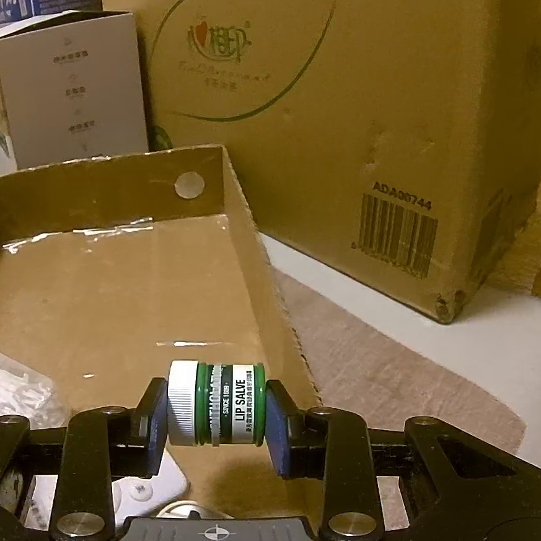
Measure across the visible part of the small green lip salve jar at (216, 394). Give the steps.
Real span ~ 2.3 cm
Endpoints: (216, 364), (216, 445)
Span in the image = 445 - 364 = 81 px
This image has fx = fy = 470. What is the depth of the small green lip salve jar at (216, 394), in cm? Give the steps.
Depth = focal length * real span / span in the image = 470 * 2.3 / 81 = 13.3 cm
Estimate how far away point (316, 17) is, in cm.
24.1
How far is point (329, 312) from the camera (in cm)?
29.5
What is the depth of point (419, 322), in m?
0.279
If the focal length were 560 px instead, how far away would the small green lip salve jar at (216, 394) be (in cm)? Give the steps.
Depth = focal length * real span / span in the image = 560 * 2.3 / 81 = 15.9 cm
